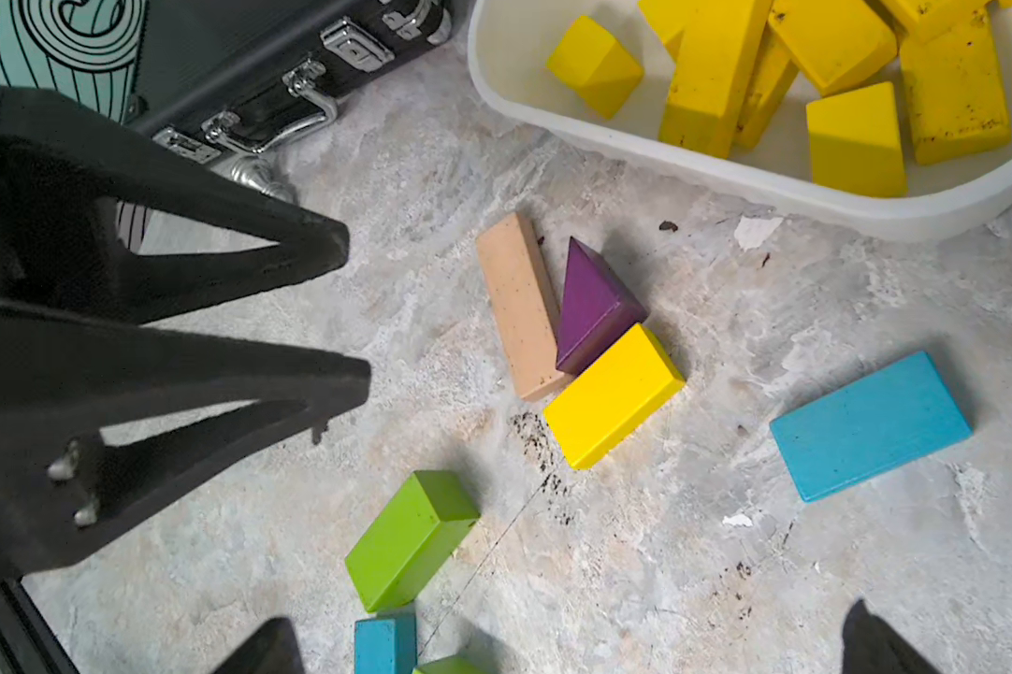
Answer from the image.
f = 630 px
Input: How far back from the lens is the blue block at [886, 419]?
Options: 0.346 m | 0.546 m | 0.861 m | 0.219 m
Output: 0.219 m
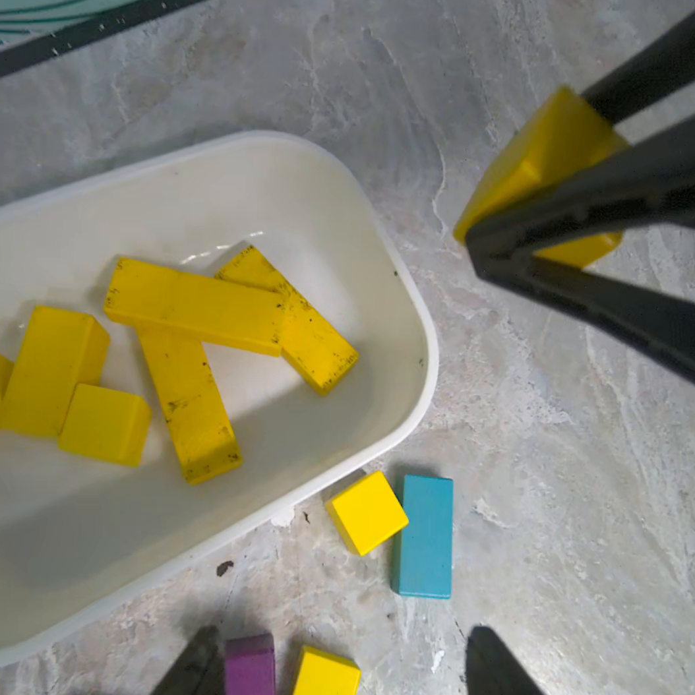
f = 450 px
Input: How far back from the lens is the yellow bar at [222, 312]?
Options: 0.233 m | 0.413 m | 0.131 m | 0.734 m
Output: 0.233 m
